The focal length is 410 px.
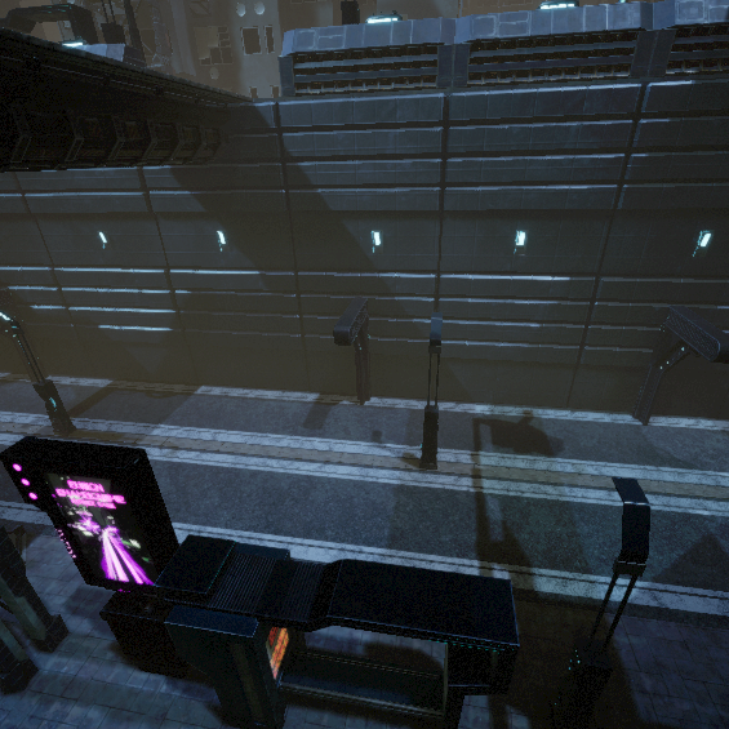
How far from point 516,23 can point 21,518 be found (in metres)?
22.6

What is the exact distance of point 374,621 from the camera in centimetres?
627

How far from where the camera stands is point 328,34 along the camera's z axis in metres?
14.7

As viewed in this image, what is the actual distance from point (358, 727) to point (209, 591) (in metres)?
4.50

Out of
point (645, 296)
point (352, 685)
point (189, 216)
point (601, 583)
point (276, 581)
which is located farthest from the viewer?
point (189, 216)

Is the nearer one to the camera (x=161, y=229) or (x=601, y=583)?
(x=601, y=583)

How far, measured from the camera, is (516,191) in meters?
14.9

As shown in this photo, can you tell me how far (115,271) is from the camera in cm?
1932

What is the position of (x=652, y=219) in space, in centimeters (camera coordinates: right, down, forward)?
(1015, -505, 1462)

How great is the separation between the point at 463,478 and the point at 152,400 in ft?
49.7

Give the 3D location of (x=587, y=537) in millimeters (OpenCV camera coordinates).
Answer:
(6698, 5203, 12022)

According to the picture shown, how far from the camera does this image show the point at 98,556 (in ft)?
25.4

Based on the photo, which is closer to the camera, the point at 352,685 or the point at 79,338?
the point at 352,685

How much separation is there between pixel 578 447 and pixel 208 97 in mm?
18697

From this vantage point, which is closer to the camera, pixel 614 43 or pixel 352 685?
pixel 352 685

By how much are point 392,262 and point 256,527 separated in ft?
36.5

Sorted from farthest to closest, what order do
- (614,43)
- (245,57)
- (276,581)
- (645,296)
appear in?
(245,57), (645,296), (614,43), (276,581)

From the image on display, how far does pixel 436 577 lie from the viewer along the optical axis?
22.7 feet

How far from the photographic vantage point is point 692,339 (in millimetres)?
13809

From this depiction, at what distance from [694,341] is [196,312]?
780 inches

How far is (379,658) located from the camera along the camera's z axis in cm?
921

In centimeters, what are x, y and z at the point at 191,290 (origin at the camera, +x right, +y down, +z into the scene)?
(-786, -330, 1915)

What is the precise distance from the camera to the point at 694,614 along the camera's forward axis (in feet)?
32.2
